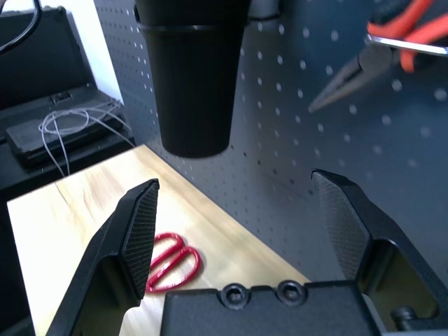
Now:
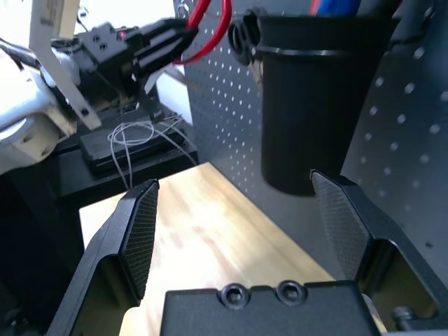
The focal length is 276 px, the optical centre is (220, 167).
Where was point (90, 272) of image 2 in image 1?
on the gripper
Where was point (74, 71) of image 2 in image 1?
out of view
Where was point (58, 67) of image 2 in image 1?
out of view
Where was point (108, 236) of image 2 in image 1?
on the gripper
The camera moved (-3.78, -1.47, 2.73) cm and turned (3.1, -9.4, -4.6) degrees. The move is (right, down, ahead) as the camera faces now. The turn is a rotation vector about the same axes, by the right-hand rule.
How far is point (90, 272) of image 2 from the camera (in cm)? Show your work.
Same point in image 1: it moves with the camera, so can't triangulate
Estimated depth ~ 7.4 cm
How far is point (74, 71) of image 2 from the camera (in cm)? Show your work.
Same point in image 1: out of view, so can't triangulate
Estimated depth ~ 21.2 cm
